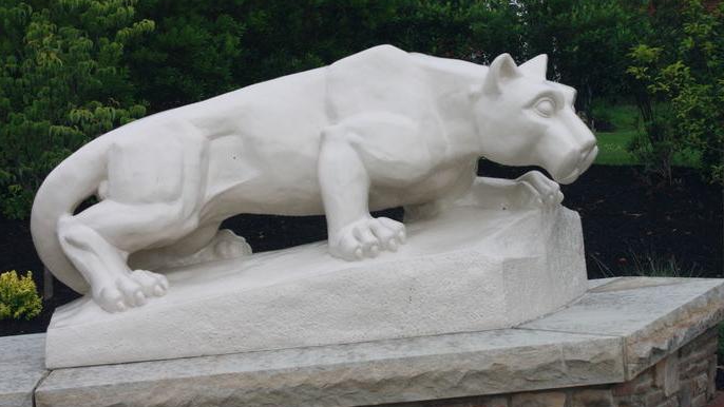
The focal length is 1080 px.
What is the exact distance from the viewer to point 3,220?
10317 mm

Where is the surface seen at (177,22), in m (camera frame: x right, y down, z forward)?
(-1.64, -1.62, 9.62)

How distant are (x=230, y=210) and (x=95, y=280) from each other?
0.72 metres

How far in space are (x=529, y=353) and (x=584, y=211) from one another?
20.1 feet

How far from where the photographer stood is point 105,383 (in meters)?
4.38

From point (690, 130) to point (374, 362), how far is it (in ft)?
19.9

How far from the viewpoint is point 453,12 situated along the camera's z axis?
37.0ft

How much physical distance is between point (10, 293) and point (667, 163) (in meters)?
6.33

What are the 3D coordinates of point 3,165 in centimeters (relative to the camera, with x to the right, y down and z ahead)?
(-305, -33, 917)

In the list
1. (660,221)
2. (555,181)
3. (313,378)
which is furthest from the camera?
(660,221)

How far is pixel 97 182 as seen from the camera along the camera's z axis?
5080mm

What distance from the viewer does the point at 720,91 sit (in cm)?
908

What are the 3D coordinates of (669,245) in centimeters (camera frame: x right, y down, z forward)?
(270, 37, 943)

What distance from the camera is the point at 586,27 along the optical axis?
11034 millimetres

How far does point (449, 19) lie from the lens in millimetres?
11211

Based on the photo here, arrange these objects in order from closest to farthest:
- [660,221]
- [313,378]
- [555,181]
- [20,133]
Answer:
1. [313,378]
2. [555,181]
3. [20,133]
4. [660,221]

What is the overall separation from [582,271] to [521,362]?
4.23 feet

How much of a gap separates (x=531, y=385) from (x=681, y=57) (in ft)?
23.0

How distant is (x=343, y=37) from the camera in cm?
1071

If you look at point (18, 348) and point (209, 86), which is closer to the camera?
point (18, 348)

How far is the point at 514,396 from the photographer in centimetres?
447

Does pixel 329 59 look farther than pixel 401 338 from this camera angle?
Yes

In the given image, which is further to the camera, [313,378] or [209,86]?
[209,86]
